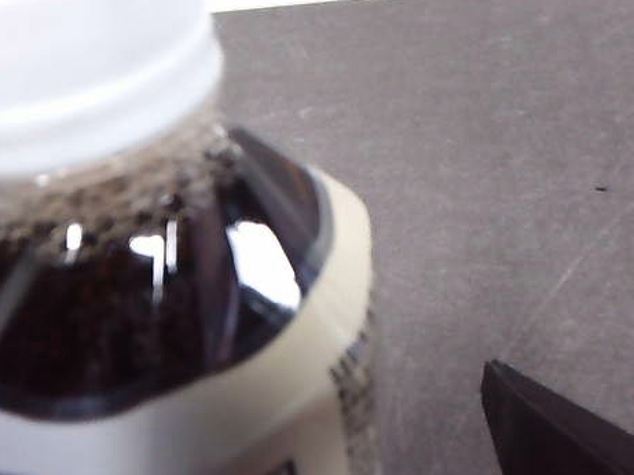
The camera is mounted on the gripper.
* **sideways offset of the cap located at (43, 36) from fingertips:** left 25 millimetres
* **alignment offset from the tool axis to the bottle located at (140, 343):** left 14 millimetres / up 37 millimetres
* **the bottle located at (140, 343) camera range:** 67 millimetres
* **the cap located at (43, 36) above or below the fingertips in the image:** above
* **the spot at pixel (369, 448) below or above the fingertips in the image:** below
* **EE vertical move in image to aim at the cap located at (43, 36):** up
